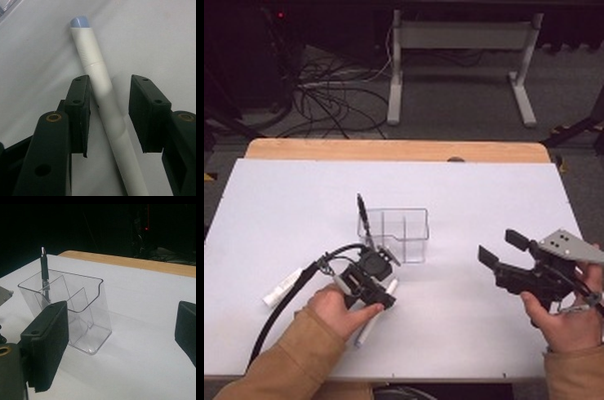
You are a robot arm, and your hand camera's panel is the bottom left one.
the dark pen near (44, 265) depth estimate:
305 mm
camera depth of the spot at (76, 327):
247 mm
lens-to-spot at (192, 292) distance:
355 mm
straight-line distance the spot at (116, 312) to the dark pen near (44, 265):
157 mm
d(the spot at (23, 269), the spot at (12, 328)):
308 mm
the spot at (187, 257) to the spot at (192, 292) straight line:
1765 mm
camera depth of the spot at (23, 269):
609 mm
